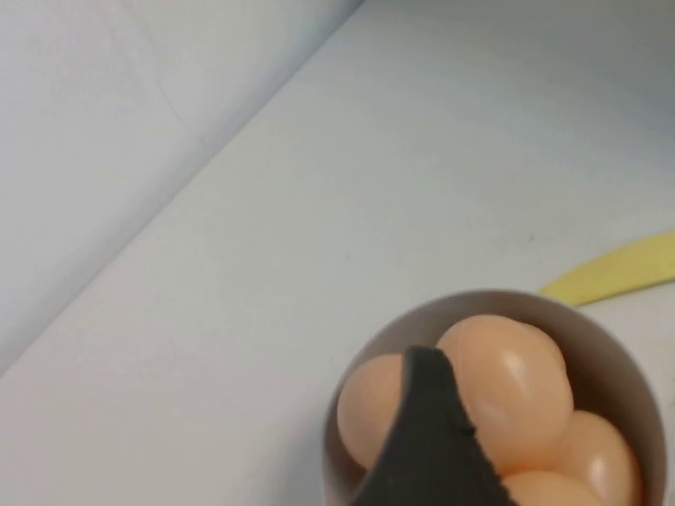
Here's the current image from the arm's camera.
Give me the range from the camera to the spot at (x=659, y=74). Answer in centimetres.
33.6cm

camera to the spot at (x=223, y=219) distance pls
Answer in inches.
16.0in

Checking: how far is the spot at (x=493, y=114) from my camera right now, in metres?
0.365m

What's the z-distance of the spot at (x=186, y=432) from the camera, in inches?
12.9in

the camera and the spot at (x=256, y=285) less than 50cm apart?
yep

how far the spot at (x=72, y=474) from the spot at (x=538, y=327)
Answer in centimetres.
25.4cm

